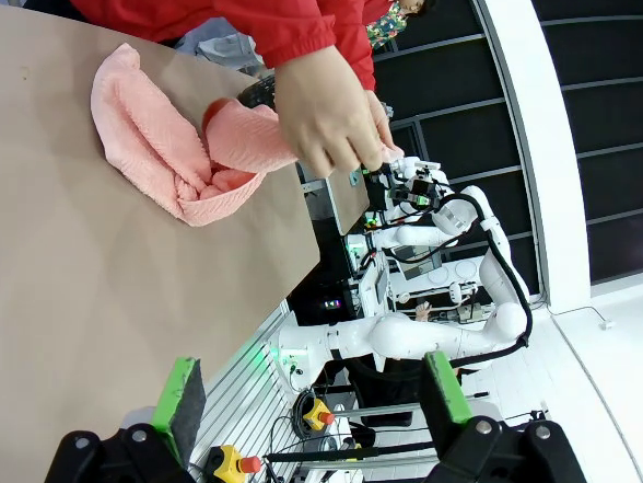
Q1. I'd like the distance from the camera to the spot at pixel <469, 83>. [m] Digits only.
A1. 4.348

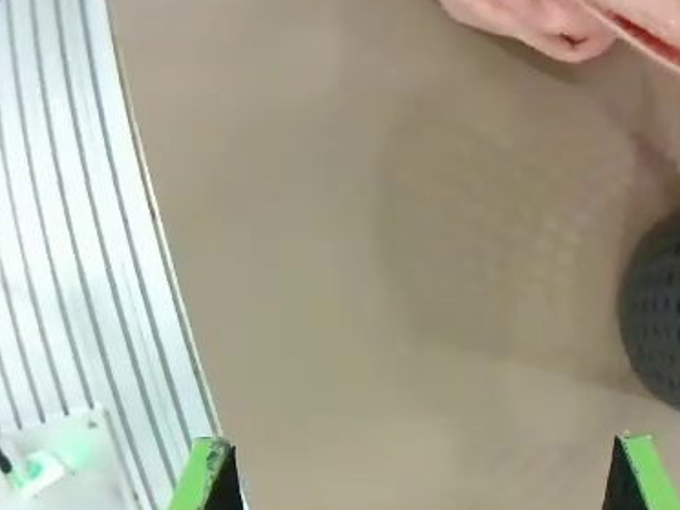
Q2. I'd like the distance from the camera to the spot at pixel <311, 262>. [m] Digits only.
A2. 0.537

